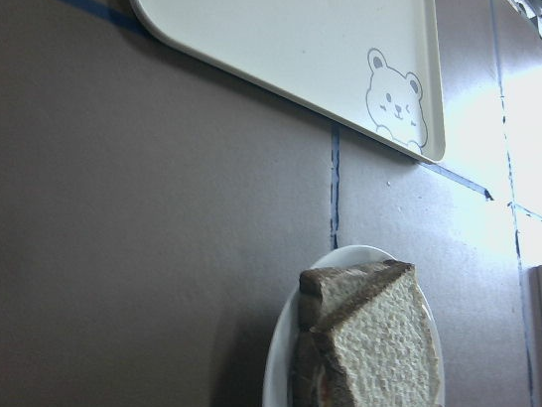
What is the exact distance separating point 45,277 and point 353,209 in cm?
25.5

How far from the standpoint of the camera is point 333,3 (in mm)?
437

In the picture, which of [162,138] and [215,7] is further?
[215,7]

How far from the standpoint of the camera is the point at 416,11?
1.819ft

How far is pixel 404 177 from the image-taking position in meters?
0.470

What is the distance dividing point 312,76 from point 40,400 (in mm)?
302

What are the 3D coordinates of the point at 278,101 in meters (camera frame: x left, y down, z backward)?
(-0.006, -0.080, -0.363)

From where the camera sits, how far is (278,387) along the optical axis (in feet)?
0.890

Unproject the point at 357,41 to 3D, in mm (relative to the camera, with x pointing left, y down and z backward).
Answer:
(-86, -160, -453)

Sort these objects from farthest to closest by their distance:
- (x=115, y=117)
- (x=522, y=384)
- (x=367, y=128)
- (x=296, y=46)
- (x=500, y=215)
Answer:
(x=500, y=215)
(x=522, y=384)
(x=367, y=128)
(x=296, y=46)
(x=115, y=117)

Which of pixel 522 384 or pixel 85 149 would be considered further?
pixel 522 384

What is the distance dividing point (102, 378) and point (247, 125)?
190 mm

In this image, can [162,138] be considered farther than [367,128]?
No

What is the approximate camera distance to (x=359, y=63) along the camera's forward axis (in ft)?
1.473

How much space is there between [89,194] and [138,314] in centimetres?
7.0

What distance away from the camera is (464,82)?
2.027 feet

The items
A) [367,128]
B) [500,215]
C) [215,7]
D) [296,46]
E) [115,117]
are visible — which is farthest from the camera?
[500,215]

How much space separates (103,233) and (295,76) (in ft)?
0.676

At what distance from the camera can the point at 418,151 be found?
1.614 feet

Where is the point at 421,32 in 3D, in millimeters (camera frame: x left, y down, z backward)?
(-181, -207, -553)

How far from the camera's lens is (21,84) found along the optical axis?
23.6cm

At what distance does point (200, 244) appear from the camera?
11.42 inches

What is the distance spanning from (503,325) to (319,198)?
34.9 centimetres
